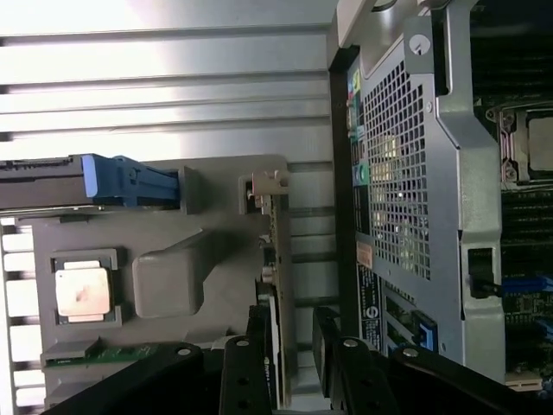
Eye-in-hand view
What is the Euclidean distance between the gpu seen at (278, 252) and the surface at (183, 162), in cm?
My estimate is 12.8 cm.
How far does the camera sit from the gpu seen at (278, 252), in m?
Roughly 0.213 m from the viewpoint.
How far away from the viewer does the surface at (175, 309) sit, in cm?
About 15.1 cm.
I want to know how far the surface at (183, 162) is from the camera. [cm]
28.8 cm from the camera.
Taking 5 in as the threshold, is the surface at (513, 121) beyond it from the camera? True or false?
true
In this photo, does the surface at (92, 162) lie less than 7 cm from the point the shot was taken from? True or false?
false
